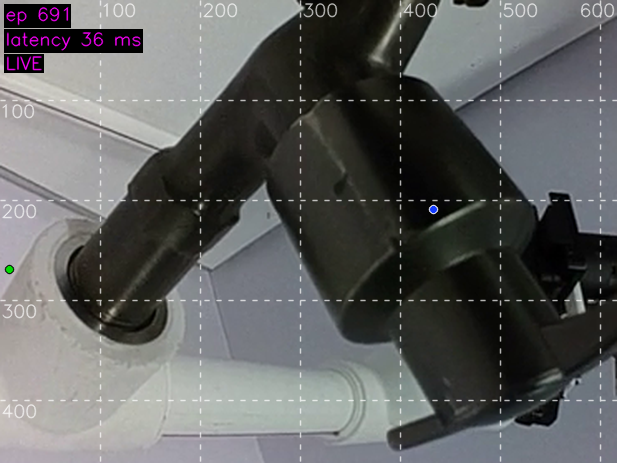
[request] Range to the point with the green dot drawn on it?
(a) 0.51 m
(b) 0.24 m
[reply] (a) 0.51 m
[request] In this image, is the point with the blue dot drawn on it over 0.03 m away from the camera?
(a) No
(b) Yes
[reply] (b) Yes
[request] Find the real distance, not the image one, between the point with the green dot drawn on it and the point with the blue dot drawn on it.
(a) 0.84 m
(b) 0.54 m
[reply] (b) 0.54 m
